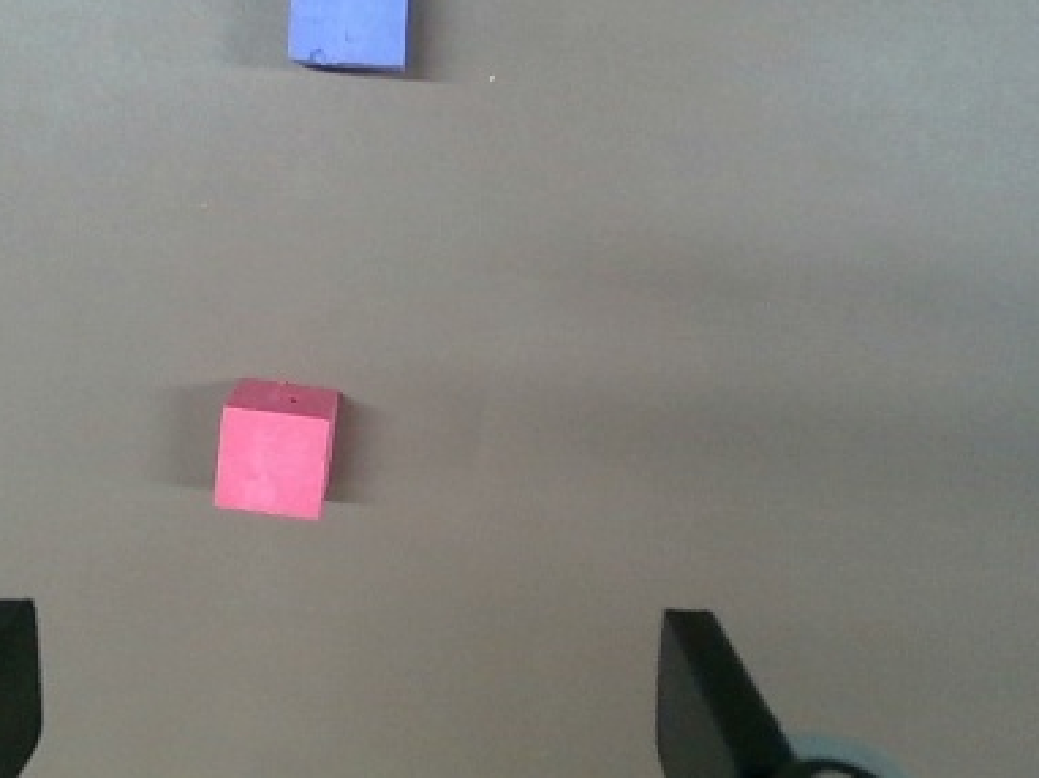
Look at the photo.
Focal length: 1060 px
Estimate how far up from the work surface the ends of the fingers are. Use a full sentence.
The tool tip's height over the work surface is 46.5 cm.
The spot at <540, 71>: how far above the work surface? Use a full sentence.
Measured up from the work surface, the spot at <540, 71> is at 0.0 cm.
